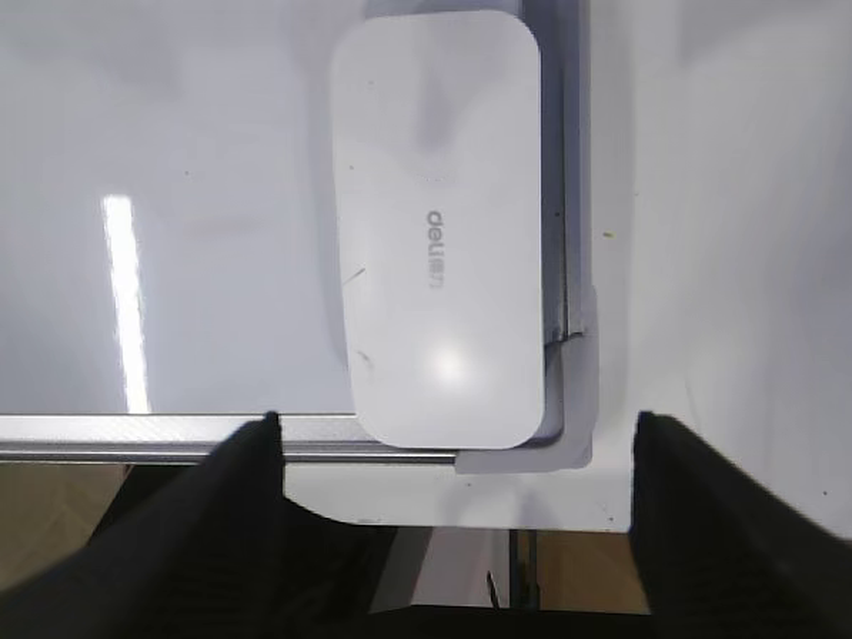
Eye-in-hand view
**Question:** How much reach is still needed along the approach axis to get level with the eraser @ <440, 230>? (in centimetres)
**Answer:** That'd be 9.5 cm.

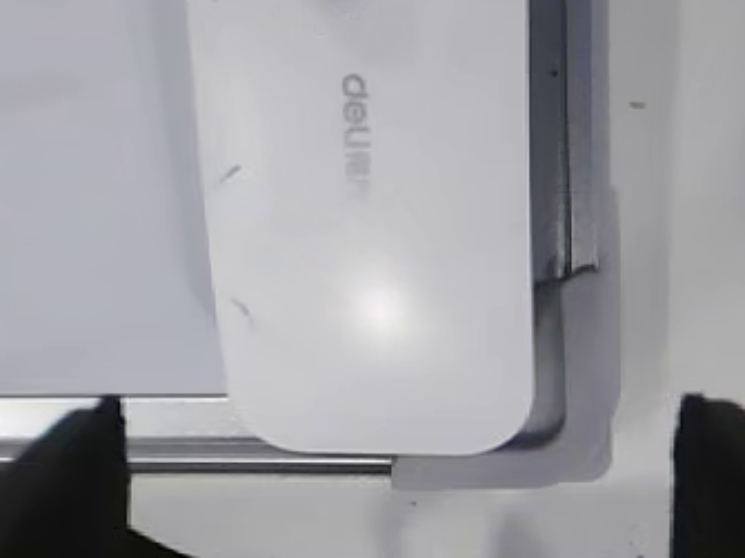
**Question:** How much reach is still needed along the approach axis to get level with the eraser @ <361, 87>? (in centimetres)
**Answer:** That'd be 8.7 cm.

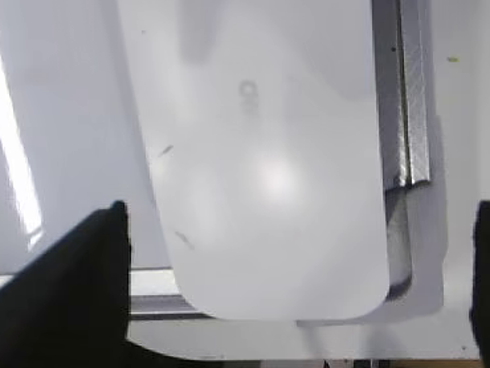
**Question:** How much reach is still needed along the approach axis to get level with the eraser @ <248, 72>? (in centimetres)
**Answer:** That'd be 4.5 cm.

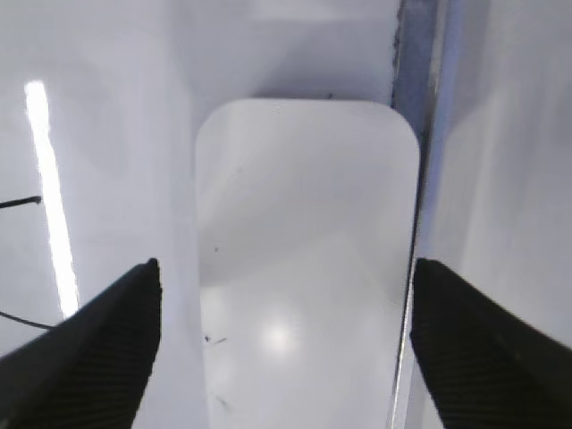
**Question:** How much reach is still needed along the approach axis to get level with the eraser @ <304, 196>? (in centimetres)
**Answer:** That'd be 0.8 cm.

